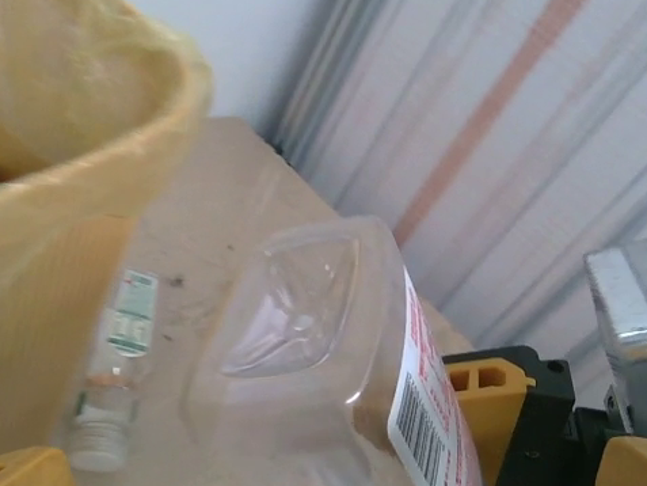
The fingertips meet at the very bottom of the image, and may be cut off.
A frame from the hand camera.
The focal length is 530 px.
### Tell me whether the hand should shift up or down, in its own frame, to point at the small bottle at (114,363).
Down.

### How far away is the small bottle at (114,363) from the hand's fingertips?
Approx. 13 in.

